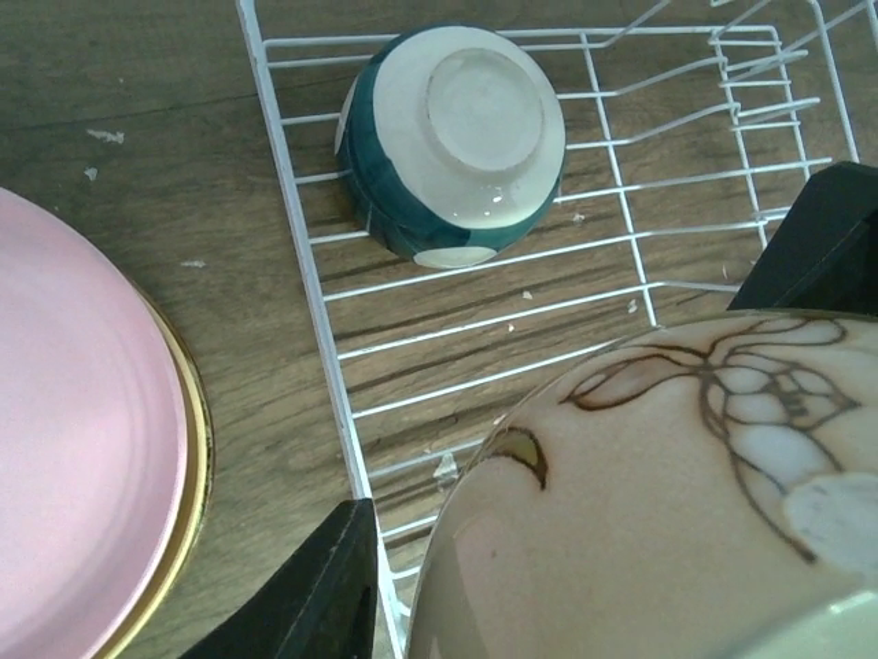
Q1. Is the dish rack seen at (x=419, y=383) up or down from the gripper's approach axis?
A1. Down

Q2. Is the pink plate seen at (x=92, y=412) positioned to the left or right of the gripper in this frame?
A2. Left

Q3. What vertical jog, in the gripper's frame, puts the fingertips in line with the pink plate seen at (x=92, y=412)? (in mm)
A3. Down 43 mm

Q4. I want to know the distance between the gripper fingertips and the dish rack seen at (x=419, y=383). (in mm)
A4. Roughly 199 mm

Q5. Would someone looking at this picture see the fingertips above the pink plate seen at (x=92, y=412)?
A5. No

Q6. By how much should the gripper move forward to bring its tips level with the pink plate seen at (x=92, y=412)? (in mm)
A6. Roughly 103 mm

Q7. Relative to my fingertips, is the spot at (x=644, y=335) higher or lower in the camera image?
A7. Higher

